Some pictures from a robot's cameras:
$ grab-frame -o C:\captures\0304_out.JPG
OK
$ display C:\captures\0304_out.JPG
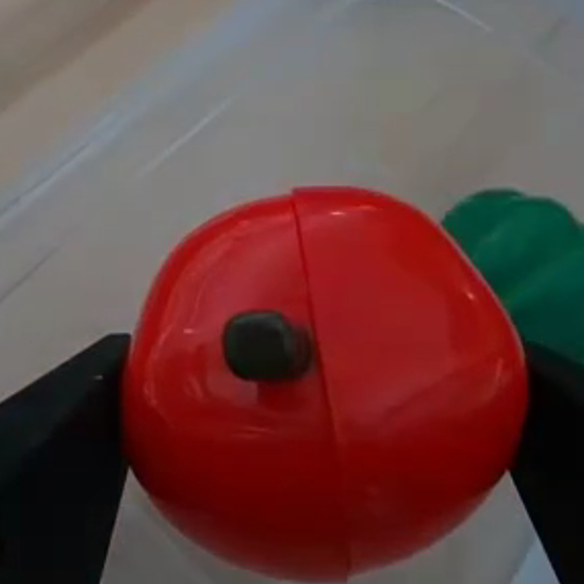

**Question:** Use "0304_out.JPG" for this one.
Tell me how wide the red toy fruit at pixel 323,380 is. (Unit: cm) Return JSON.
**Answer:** {"result_cm": 5.2}

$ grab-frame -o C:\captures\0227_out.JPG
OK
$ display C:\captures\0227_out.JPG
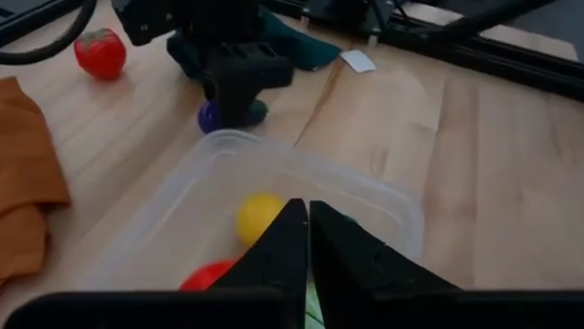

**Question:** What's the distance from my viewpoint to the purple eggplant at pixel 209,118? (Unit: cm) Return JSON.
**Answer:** {"result_cm": 36.3}

